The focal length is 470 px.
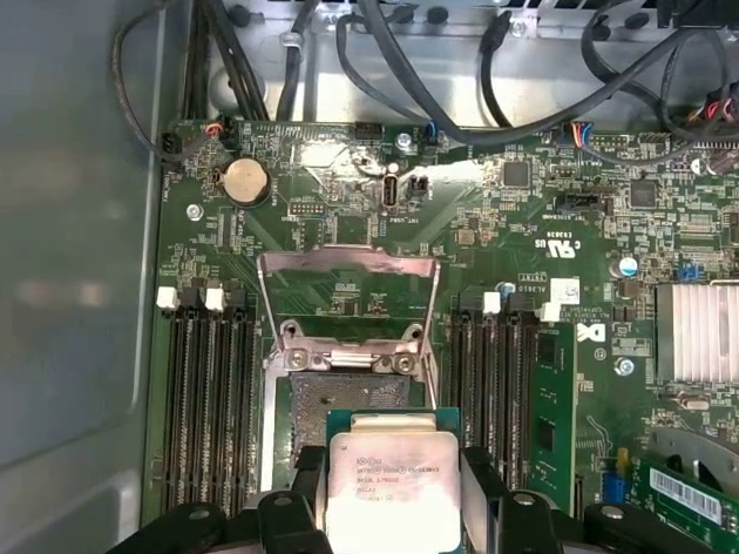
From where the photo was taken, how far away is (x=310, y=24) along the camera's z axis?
9.17 inches

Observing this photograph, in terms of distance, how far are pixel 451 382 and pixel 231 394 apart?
0.316 ft

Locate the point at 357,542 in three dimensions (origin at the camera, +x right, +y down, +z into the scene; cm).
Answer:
(-0.4, 8.6, 14.9)

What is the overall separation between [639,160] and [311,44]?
16.7 centimetres

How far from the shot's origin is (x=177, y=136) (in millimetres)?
211

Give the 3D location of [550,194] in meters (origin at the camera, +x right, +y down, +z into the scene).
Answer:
(0.082, -0.038, 0.212)

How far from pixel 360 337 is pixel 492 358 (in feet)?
0.190

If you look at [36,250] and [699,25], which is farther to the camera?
[699,25]

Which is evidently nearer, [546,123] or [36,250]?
[36,250]

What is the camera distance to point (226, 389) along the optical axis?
20.3cm

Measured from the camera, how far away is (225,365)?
0.667ft

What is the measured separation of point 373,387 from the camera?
0.201m

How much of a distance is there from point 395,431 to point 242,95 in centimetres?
17.3

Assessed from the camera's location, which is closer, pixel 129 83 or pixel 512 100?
pixel 129 83

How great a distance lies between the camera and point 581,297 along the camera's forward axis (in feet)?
0.682

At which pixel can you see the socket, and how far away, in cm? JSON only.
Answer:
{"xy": [311, 403], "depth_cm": 20.0}

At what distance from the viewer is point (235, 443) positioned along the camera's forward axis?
20.1cm

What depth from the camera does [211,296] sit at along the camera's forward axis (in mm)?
191
